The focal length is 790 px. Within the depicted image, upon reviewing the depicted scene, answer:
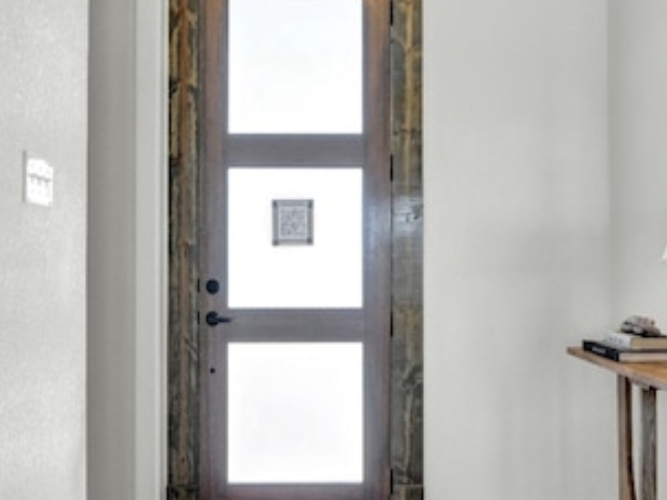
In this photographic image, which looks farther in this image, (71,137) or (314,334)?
(314,334)

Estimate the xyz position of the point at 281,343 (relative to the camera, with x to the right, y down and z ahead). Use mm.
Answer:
(-212, 385, 3269)

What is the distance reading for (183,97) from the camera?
10.6 feet

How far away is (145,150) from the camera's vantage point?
10.4 ft

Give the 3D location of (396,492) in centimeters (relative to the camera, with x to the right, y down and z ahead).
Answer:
(25, 98, 319)

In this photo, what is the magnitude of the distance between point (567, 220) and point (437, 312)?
66 cm

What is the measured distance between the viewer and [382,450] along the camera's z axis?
3.25m

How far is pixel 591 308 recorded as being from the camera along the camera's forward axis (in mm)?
3231

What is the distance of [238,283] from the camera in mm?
3276

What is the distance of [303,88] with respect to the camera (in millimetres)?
3278

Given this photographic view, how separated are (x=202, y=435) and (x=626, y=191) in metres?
1.95

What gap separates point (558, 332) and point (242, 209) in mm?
1394

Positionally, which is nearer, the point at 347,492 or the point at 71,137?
the point at 71,137

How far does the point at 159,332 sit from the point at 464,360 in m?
1.24

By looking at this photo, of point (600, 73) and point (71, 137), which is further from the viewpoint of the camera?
point (600, 73)

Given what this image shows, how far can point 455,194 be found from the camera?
3.26m

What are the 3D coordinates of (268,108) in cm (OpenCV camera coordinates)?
(-27, -58, 327)

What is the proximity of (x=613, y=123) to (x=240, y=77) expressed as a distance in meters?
1.54

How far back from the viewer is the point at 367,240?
10.8 ft

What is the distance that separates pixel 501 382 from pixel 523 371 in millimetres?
101

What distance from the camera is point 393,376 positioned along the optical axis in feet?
10.6
